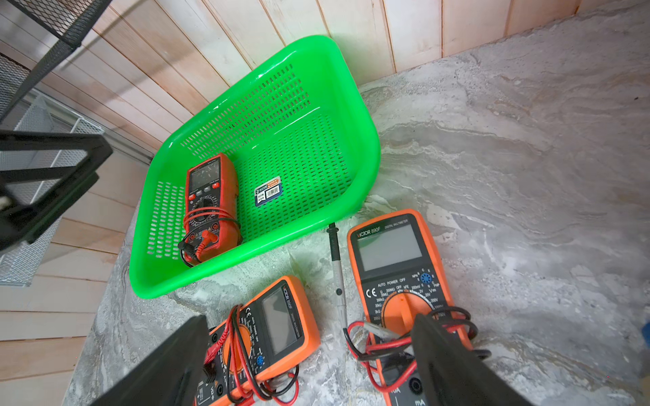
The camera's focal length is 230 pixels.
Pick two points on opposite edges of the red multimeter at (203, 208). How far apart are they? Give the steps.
Physical span ≈ 8.2 cm
Edge pixels: (186, 207), (236, 211)
Span in the image = √((236 - 186)² + (211 - 207)²) = 50 px
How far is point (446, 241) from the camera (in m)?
0.241
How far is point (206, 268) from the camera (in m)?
0.272
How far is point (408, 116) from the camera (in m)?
0.314
